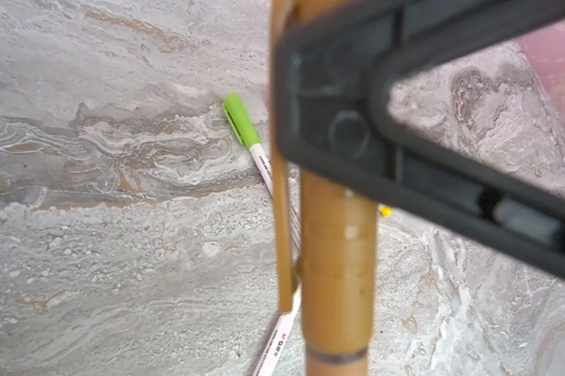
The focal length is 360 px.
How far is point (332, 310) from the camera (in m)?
0.062
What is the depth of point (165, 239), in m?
0.226
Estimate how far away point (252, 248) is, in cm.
25.1
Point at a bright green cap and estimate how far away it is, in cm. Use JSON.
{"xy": [235, 112], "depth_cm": 26.8}
